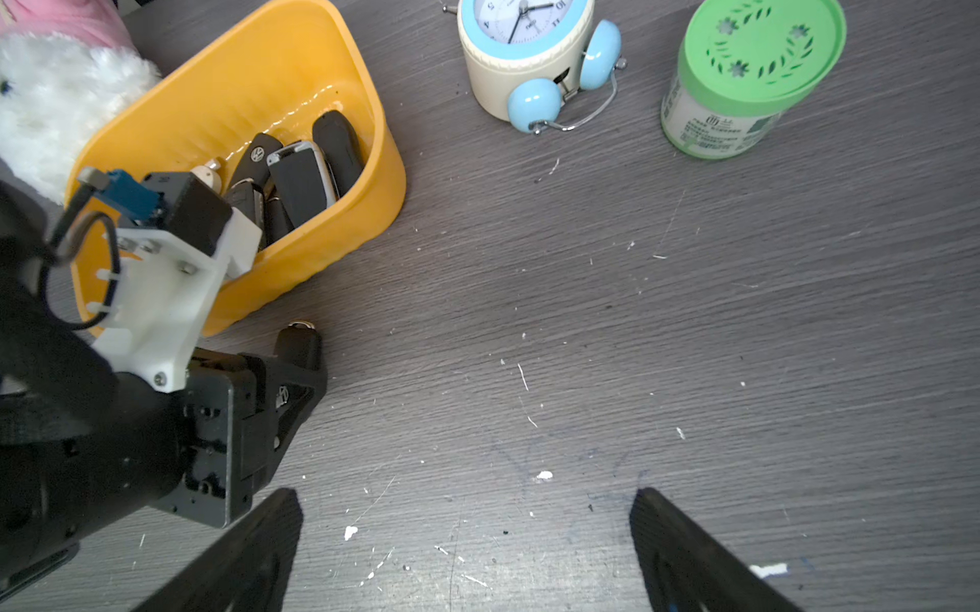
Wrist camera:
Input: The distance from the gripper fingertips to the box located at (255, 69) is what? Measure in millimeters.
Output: 309 millimeters
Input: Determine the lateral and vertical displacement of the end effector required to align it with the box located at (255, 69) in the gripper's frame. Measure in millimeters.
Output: left by 164 millimeters and up by 121 millimeters
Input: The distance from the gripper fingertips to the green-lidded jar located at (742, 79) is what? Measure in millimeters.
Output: 214 millimeters
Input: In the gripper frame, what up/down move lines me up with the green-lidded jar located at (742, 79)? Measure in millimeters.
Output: up by 106 millimeters
